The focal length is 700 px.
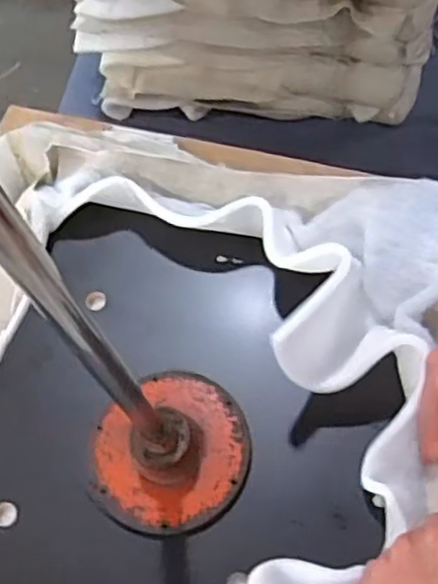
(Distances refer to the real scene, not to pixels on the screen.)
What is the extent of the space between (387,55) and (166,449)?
741mm

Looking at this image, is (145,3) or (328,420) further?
(145,3)

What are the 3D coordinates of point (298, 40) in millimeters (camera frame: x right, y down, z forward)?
(119, -373, 1040)

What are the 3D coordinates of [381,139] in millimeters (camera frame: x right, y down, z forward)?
(269, -253, 1144)

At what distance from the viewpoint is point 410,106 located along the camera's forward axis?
3.668 feet

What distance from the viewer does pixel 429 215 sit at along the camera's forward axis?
61.5 cm

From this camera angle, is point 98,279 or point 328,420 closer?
point 328,420

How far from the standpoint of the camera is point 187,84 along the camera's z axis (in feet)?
3.788

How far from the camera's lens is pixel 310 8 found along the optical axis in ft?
3.205

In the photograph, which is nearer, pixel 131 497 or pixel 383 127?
pixel 131 497

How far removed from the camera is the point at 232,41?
1.062 meters

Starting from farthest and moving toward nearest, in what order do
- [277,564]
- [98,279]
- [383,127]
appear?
[383,127] > [98,279] > [277,564]

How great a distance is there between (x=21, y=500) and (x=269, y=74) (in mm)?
757

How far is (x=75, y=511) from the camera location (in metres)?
0.623

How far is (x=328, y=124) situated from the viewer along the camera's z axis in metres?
1.178

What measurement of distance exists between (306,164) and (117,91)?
478 mm

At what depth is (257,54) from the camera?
1.084 meters

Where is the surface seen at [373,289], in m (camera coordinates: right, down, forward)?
(0.145, -0.002, 0.644)

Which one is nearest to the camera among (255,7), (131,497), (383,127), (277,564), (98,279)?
(277,564)

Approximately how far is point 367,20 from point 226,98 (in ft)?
0.894

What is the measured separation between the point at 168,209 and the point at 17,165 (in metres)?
0.180

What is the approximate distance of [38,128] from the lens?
80.0cm

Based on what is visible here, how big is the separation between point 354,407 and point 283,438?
3.10 inches
